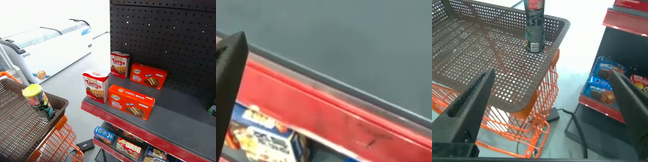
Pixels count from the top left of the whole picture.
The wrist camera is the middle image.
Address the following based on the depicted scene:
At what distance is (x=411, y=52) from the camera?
0.859ft

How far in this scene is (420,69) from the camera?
0.818 feet

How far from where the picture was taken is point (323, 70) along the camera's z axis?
0.255 metres

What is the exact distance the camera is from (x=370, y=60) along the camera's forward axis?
10.22 inches

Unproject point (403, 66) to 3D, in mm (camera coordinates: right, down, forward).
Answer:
(61, -11, 252)

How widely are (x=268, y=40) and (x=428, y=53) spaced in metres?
0.130

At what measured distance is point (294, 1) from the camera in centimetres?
30.6

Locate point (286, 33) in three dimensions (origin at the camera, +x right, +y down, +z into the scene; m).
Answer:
(-0.031, -0.040, 0.284)

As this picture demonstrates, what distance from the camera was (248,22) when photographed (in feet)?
0.966

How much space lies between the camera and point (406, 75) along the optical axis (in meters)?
0.246

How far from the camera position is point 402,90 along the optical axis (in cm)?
23.6

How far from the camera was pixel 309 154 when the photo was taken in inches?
21.60

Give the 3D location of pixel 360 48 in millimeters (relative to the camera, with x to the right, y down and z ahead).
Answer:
(31, -26, 270)
